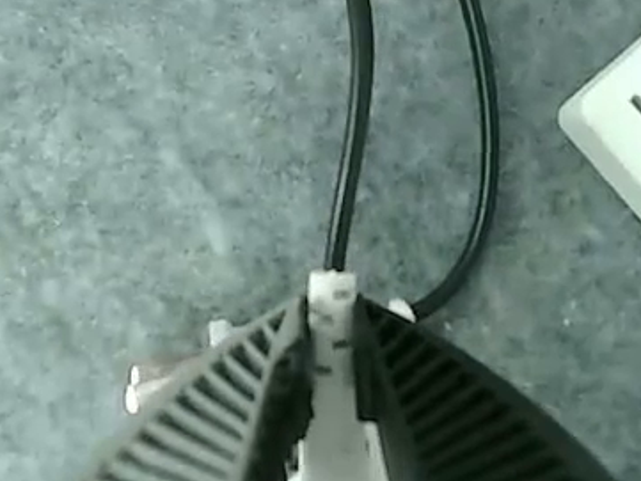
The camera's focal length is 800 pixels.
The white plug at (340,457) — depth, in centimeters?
Approx. 13.2 centimeters
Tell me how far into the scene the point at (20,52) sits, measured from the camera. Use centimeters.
Approx. 17.0 centimeters
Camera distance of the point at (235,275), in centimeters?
Approx. 16.5 centimeters
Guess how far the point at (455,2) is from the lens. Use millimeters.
Approx. 161 millimeters
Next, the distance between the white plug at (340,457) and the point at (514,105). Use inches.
Approx. 3.0 inches
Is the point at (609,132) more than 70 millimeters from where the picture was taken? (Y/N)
Y
